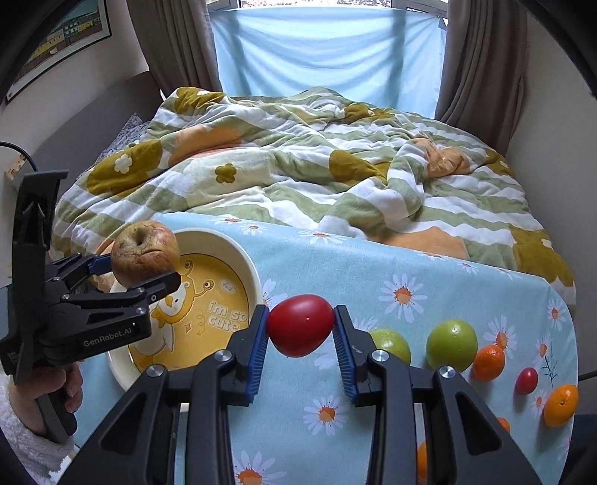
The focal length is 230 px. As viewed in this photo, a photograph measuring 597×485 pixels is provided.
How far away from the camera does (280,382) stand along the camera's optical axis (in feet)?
0.608

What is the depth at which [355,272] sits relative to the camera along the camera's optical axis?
242 mm

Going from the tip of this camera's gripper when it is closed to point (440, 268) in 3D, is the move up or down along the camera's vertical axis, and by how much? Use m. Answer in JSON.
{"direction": "up", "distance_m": 0.021}

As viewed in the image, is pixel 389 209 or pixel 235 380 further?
pixel 389 209

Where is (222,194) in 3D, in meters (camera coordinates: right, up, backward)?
(-0.215, 0.169, -0.607)

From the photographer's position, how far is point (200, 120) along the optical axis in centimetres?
70.1

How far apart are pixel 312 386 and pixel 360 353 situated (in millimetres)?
134

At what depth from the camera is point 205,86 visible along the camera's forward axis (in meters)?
1.010

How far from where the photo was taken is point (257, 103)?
35.47 inches

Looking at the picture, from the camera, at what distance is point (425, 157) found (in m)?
0.580

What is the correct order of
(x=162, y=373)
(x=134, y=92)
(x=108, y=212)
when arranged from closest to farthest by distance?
(x=162, y=373) → (x=108, y=212) → (x=134, y=92)

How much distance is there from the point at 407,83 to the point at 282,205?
1.141 meters

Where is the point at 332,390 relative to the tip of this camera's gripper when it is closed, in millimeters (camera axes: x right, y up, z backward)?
(29, -84, -49)

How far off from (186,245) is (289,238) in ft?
0.415

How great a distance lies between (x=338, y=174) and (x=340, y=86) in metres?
0.886

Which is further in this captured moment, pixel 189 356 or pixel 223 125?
pixel 223 125

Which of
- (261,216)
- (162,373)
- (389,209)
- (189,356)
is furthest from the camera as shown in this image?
(261,216)

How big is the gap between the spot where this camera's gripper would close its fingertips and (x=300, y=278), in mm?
114

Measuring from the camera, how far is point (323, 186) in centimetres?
59.6

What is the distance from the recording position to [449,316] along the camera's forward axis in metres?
0.202

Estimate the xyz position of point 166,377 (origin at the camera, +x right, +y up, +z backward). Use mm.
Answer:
(-45, -42, -60)

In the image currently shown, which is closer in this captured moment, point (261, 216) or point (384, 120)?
point (261, 216)

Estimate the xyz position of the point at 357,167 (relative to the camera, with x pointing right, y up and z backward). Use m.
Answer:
(0.155, 0.233, -0.564)

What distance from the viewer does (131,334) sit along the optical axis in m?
0.105

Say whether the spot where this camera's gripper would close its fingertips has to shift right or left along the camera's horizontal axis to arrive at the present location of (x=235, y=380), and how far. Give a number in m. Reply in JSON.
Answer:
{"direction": "left", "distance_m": 0.022}

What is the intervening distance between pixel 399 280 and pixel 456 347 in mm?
103

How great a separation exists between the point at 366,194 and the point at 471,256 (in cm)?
27.6
